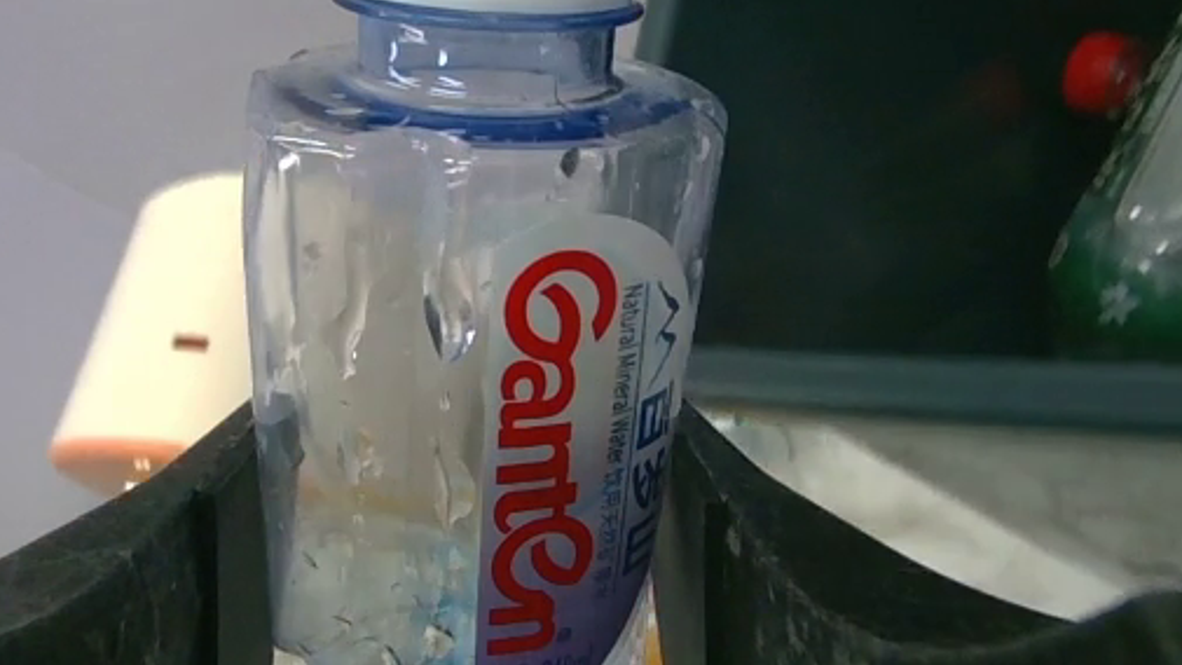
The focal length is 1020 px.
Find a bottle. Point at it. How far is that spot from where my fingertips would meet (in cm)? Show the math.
Where the fingertips would meet: at (466, 409), depth ≈ 14.9 cm
Bottle: at (480, 176), depth ≈ 9.6 cm
Ahead = object depth - fingertip depth = 9.6 - 14.9 = -5.3 cm
Right of the fingertips ≈ 0.4 cm
Down from the fingertips ≈ -2.8 cm
Distance = √(ahead² + right² + down²) = √((-5.3)² + 0.4² + (-2.8)²) = 6.0 cm
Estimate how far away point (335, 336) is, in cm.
10.5
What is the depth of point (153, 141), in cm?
84.4
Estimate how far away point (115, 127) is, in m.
0.83
